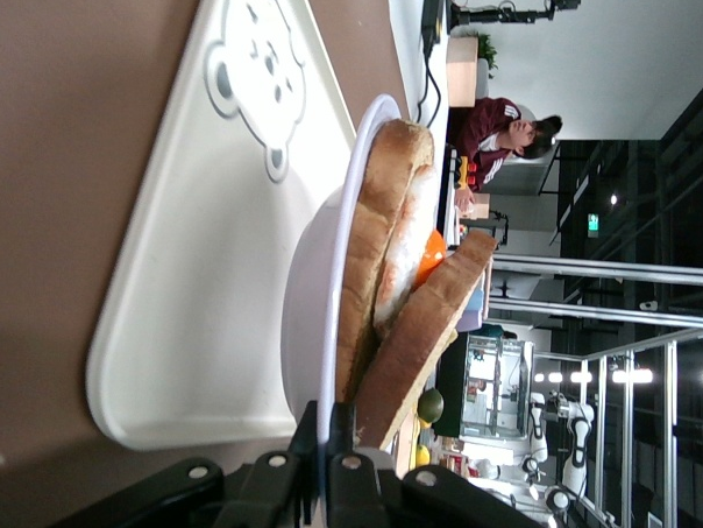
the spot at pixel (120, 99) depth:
0.17 m.
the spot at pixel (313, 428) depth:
0.14 m.
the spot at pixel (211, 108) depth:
0.22 m.
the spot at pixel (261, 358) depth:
0.29 m.
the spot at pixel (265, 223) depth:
0.28 m.
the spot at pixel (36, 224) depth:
0.14 m.
